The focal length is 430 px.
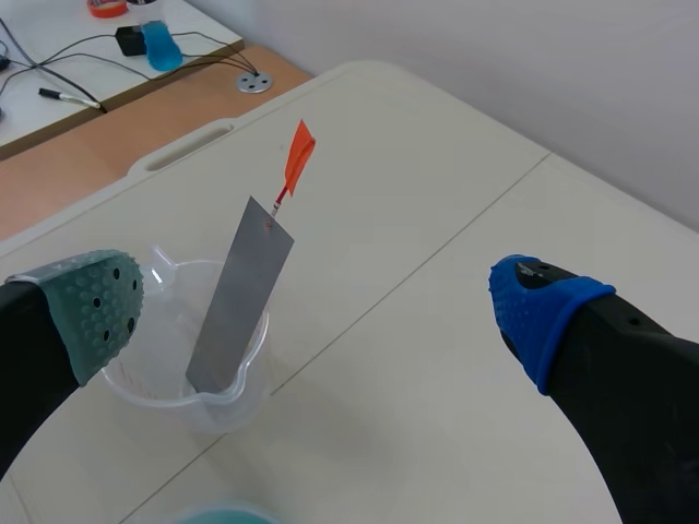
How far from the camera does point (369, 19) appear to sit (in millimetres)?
684

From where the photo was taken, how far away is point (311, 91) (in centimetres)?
49.6

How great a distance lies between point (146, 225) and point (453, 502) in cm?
33.2

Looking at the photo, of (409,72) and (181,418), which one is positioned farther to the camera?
(409,72)

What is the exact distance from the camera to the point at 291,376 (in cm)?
31.0

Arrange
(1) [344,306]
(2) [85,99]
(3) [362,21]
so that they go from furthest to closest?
(2) [85,99] > (3) [362,21] > (1) [344,306]

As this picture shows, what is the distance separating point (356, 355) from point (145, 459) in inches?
6.16

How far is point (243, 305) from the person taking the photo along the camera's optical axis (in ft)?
0.81

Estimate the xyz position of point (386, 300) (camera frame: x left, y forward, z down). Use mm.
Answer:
(-25, 345, 33)

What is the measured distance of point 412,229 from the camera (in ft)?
1.26

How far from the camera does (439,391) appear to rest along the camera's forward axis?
0.30 meters

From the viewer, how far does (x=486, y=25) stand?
1.803 feet

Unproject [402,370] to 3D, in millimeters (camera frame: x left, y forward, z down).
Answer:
(-34, 313, 81)

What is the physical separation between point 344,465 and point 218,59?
91.2 cm

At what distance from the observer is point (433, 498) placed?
0.874 ft

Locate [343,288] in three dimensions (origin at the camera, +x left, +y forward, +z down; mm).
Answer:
(10, 351, 24)

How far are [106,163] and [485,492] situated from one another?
0.77 metres

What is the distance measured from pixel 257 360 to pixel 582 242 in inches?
11.85

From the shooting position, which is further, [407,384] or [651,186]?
[651,186]

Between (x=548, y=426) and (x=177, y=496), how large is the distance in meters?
0.25

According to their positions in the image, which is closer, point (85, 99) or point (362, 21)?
point (362, 21)

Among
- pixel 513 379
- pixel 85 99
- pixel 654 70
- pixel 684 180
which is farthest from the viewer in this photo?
pixel 85 99

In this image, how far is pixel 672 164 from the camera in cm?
48.5
